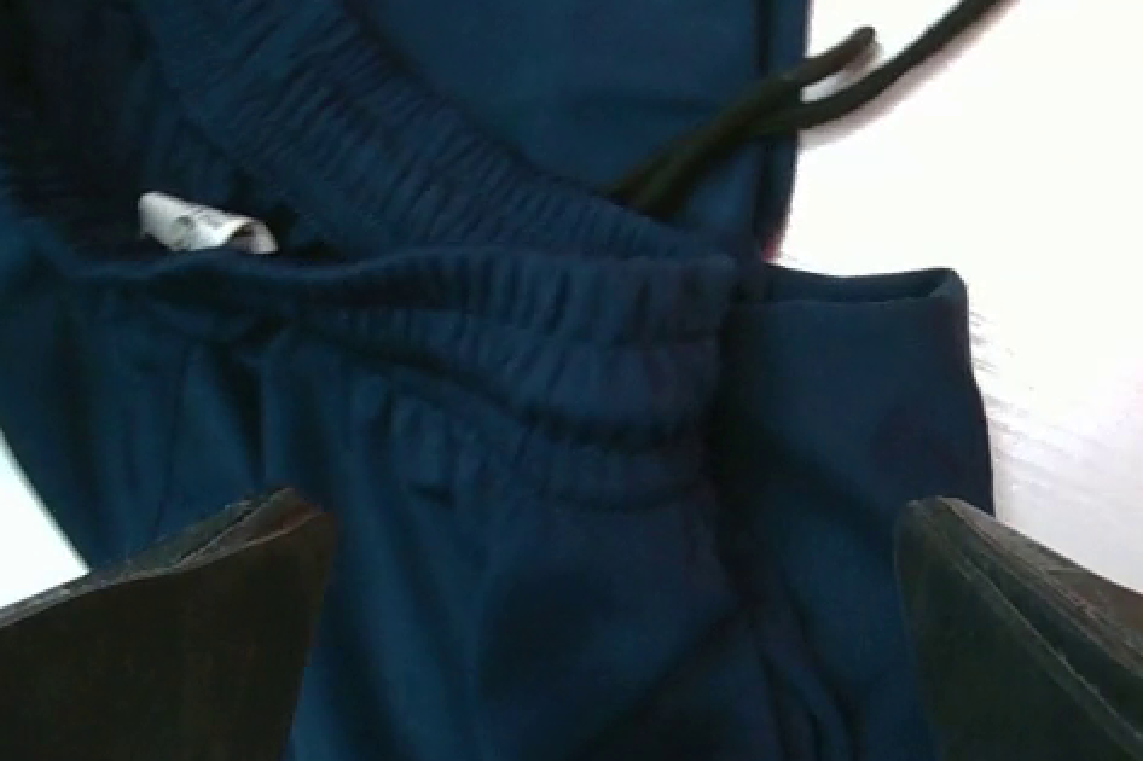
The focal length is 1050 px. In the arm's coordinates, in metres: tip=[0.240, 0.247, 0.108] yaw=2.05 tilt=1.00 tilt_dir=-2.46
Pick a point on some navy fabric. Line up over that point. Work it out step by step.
Navy fabric: pixel (614, 426)
Spot straight below the gripper: (666, 515)
Gap right in the image ≈ -0.007 m
Gap up in the image ≈ 0.015 m
Image right, in the arm's axes = (cos(yaw), sin(yaw)) = (cos(2.05), sin(2.05)) = (-0.461, 0.887)
Image up, in the arm's axes = (-sin(yaw), cos(yaw)) = (-0.887, -0.461)
Move = gap right · image right + gap up · image up = -0.007 · (-0.461, 0.887) + 0.015 · (-0.887, -0.461) = (-0.010, -0.013) m
New position = tip + move = (0.240, 0.247) + (-0.010, -0.013) = (0.230, 0.234) m
Distance to move = √((-0.010)² + (-0.013)²) = 0.016 m
Already lined up (within 0.02 m)? 0.016 < 0.02, so yes
